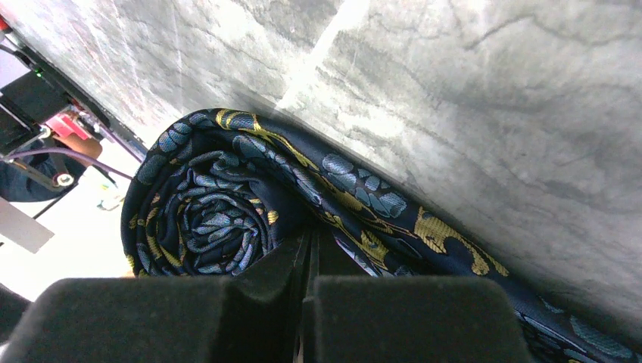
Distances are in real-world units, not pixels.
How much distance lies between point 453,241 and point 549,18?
5.6 centimetres

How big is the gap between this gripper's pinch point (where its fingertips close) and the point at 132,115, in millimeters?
245

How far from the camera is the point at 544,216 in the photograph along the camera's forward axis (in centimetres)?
6.1

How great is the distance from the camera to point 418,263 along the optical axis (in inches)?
3.66

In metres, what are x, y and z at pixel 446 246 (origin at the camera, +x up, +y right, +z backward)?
(-0.017, 0.030, -0.082)

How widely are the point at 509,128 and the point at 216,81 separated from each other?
98mm

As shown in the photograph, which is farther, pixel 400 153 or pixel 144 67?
pixel 144 67

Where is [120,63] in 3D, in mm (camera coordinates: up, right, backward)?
(68, -120, -190)

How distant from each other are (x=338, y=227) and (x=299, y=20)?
2.47 inches

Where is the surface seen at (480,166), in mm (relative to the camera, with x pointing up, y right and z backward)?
(3, 30, -63)

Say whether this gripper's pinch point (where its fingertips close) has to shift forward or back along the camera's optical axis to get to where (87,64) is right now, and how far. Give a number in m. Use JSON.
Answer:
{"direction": "forward", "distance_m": 0.115}

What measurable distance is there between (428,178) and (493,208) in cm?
1.5

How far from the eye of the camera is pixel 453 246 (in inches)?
3.22

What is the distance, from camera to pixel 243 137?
11.1 centimetres

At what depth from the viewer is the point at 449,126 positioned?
61mm

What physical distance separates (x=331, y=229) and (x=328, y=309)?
81 millimetres

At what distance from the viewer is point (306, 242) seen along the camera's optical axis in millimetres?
106

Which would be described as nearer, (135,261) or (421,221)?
(421,221)

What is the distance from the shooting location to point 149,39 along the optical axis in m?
0.129

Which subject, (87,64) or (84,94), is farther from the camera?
(84,94)

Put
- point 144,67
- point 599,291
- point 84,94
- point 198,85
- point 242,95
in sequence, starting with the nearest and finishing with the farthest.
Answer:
point 599,291
point 242,95
point 198,85
point 144,67
point 84,94

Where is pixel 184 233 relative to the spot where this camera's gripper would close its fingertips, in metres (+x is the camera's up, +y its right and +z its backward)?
(-0.003, -0.052, 0.017)

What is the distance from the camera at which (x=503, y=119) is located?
5.2 cm

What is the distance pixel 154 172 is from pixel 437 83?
0.101 meters

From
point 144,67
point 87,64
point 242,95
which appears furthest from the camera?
point 87,64

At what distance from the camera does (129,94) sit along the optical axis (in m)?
0.242

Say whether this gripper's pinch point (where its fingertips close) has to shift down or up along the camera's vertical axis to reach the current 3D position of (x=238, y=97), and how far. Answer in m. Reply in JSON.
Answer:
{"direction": "up", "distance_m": 0.048}
